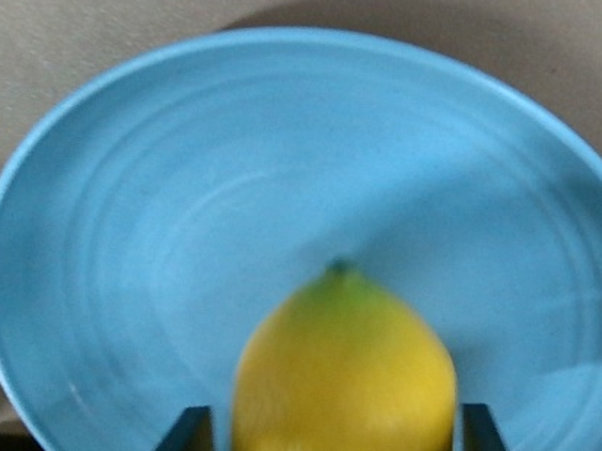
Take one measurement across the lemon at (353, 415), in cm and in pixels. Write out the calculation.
True size: about 5.8 cm
Edge pixels: (232, 412), (455, 418)
Apparent size = sqrt((455 - 232)^2 + (418 - 412)^2) = 223 px
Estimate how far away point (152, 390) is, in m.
0.195
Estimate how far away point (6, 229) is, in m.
0.152
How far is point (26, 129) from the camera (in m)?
0.170
